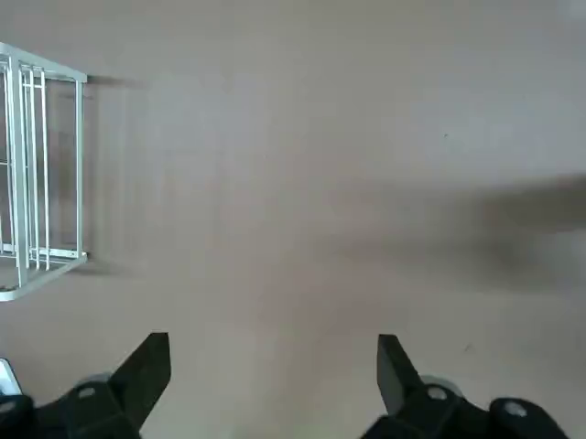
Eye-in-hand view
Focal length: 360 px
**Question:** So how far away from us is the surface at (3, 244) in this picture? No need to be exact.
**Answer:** 612 millimeters

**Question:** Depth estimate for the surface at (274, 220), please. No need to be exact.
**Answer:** 616 millimeters

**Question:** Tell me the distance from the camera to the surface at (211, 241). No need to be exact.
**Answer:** 623 millimeters

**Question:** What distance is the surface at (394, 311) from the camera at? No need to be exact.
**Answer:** 651 millimeters

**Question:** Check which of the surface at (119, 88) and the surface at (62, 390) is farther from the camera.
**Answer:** the surface at (62, 390)

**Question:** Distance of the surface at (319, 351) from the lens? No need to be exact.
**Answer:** 666 millimeters

